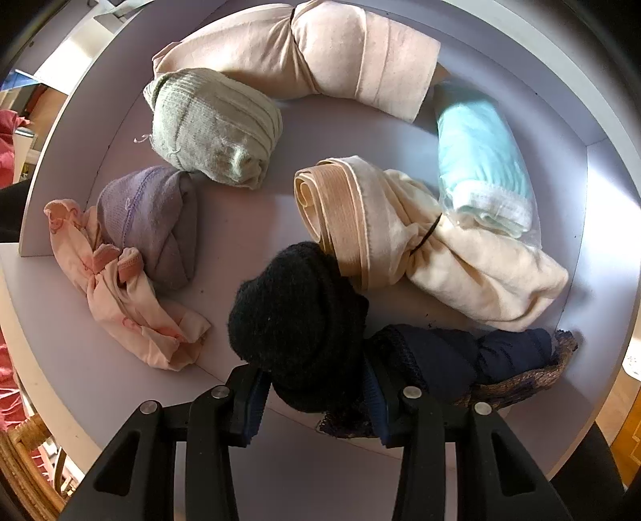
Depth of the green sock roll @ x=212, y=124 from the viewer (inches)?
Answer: 6.2
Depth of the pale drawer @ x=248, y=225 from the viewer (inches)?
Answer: 9.4
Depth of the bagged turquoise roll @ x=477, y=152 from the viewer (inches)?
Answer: 5.3
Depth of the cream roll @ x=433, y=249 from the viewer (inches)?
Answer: 6.9
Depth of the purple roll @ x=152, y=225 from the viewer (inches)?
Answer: 7.6
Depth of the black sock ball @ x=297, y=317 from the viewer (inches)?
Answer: 3.2
